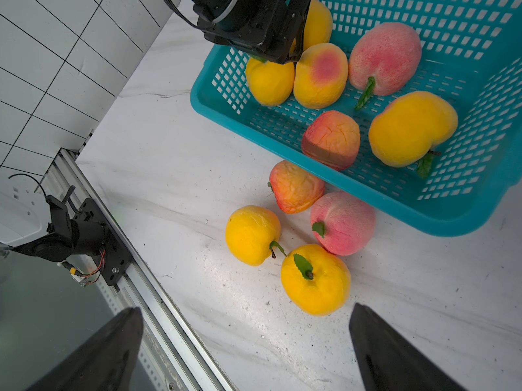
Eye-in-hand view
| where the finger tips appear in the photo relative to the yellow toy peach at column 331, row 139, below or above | Below |
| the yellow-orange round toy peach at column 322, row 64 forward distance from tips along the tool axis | 272 millimeters |
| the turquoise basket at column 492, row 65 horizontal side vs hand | Right |
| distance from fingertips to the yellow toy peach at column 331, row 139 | 238 millimeters |
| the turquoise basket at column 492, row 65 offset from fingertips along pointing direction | 242 millimeters |
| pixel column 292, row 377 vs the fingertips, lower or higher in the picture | Lower |
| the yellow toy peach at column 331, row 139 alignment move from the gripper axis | 106 millimeters to the right and 25 millimeters up |
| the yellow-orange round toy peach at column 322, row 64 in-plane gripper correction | 102 millimeters to the right and 104 millimeters up |
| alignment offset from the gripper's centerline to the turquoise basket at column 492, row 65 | 298 millimeters to the right and 100 millimeters up |
